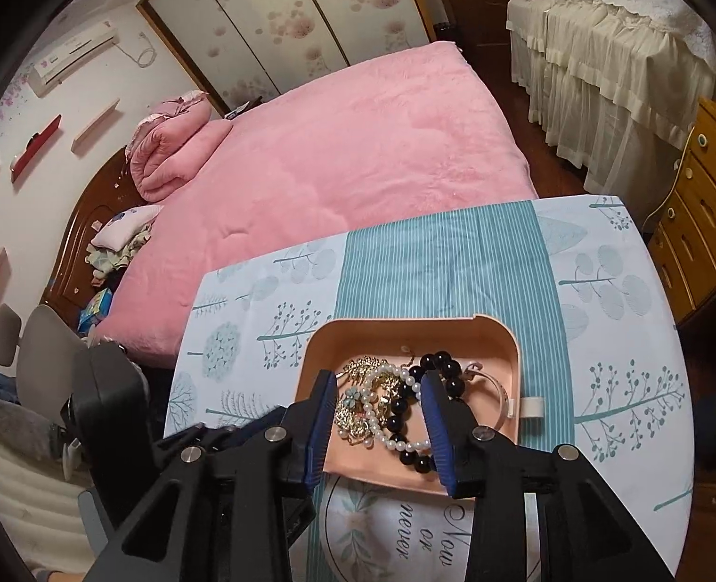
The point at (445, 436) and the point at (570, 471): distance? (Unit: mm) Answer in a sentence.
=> The distance from the point at (445, 436) to the point at (570, 471) is 41 millimetres.
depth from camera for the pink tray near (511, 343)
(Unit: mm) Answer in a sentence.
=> The pink tray near (511, 343) has a depth from the camera of 184 millimetres.
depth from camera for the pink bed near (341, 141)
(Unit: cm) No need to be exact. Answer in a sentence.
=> The estimated depth of the pink bed near (341, 141) from the camera is 79 centimetres.
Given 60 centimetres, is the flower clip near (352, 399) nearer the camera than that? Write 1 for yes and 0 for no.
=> 1
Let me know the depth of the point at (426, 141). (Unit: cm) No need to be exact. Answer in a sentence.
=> From the viewpoint of this photo, the point at (426, 141) is 62 centimetres away.
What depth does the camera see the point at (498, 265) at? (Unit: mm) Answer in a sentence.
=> Relative to the camera, the point at (498, 265) sits at a depth of 265 millimetres.
